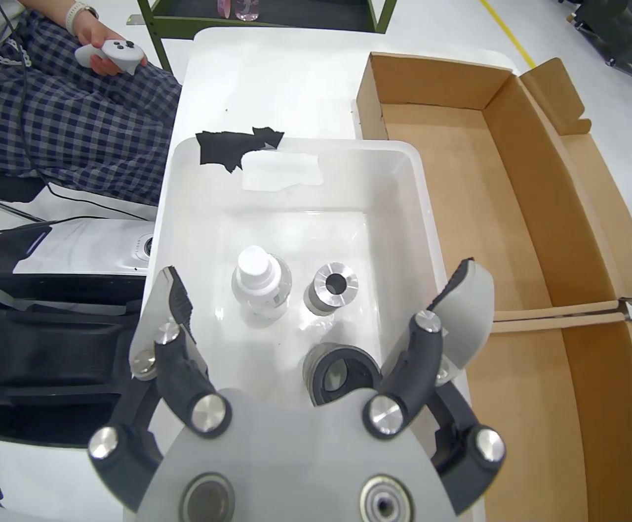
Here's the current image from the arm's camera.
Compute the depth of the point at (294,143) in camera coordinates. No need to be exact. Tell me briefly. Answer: Depth: 7 in.
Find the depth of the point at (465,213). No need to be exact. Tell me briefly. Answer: Roughly 11 in from the viewpoint.
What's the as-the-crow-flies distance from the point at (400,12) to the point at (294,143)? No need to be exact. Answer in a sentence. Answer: I get 87 in.
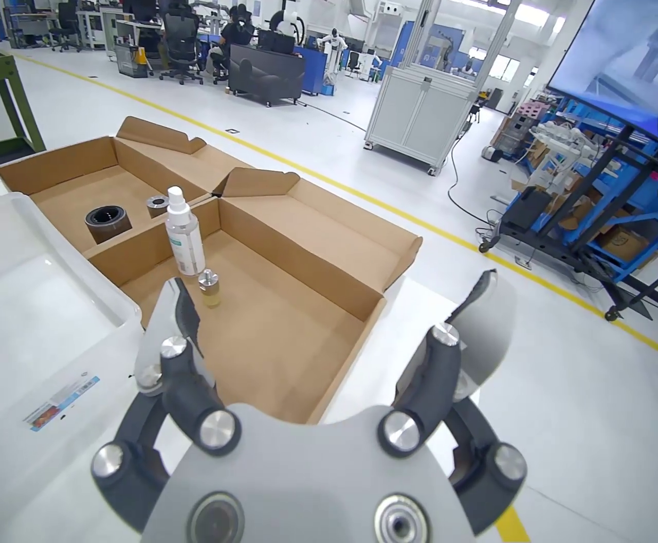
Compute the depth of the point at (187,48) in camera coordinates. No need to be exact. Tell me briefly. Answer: Depth: 127 in.
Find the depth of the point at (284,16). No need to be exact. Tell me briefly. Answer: Roughly 117 in from the viewpoint.
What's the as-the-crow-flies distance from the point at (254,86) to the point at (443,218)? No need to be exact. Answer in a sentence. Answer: I get 121 in.
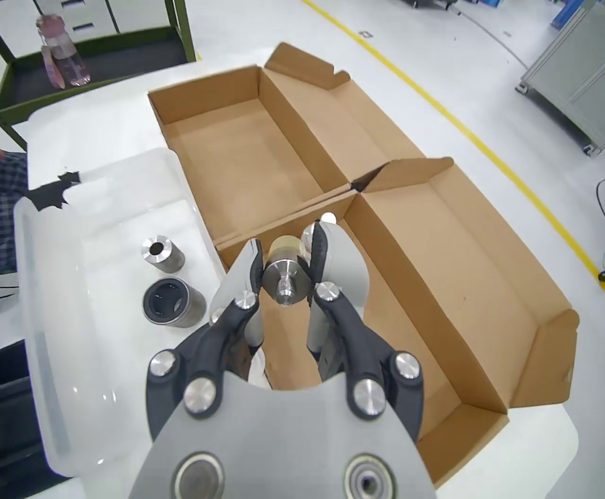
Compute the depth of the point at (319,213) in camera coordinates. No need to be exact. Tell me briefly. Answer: Depth: 13 in.
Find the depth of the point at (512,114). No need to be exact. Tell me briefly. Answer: Roughly 68 in from the viewpoint.
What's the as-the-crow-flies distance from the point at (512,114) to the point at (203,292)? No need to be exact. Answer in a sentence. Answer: I get 106 in.
